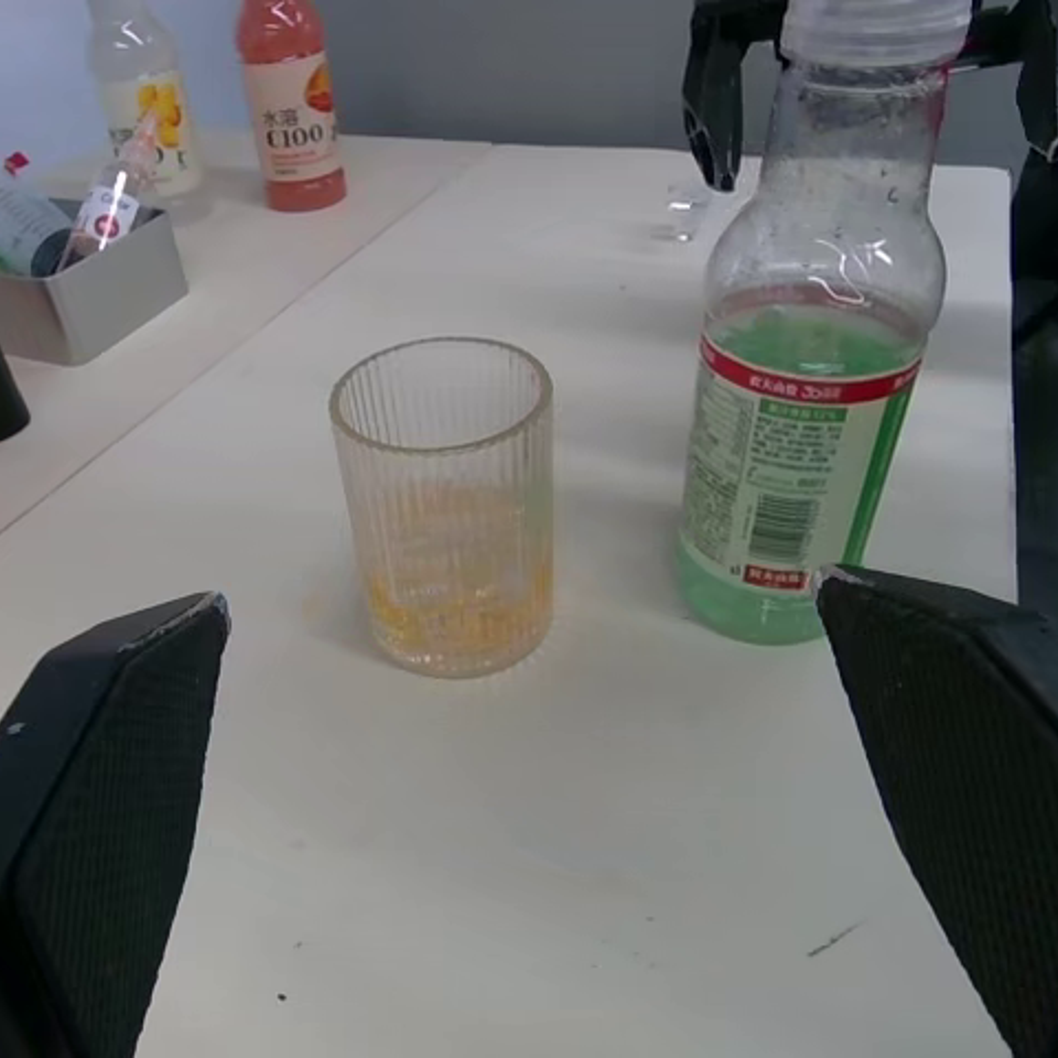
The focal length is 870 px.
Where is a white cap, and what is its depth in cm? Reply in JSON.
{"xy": [856, 34], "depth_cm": 20.0}
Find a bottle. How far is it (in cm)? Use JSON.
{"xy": [827, 274], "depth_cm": 23.4}
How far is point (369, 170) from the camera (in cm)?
73.0
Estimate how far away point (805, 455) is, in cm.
25.5
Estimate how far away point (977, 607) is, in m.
0.079
